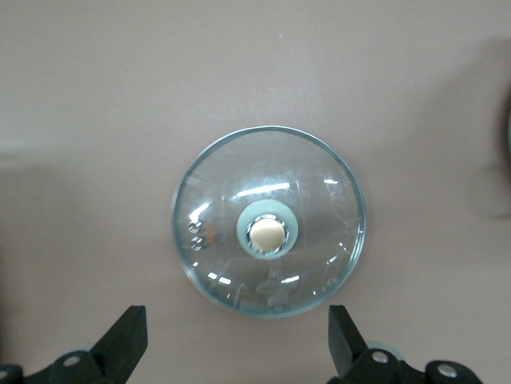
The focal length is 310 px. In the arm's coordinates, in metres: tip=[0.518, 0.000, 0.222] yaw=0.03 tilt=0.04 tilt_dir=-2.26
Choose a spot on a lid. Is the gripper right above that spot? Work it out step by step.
Lid: at (268, 219)
Spot straight below the gripper: (253, 229)
Offset right in the image ≈ 0.017 m
Offset up in the image ≈ 0.010 m
Image right, in the arm's axes = (cos(yaw), sin(yaw)) = (cos(0.03), sin(0.03)) = (1.000, 0.030)
Image up, in the arm's axes = (-sin(yaw), cos(yaw)) = (-0.030, 1.000)
Move = offset right × image right + offset up × image up = 0.017 × (1.000, 0.030) + 0.010 × (-0.030, 1.000) = (0.017, 0.011) m
New position = tip + move = (0.518, 0.000) + (0.017, 0.011) = (0.535, 0.011) m
Length of the move = √(0.017² + 0.011²) = 0.02025 m
Lined up (within 0.02 m)? 0.02025 ≥ 0.02, so no
